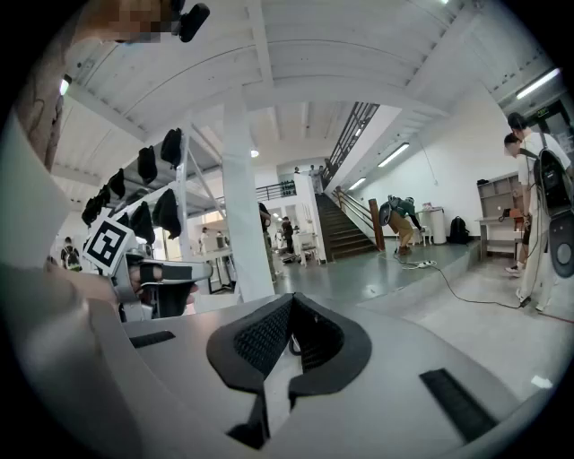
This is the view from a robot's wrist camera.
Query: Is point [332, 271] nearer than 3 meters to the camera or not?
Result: yes
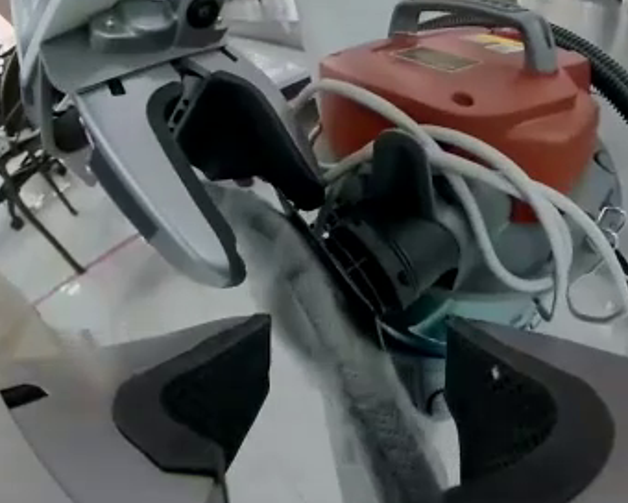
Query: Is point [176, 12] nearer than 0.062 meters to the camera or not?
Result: no
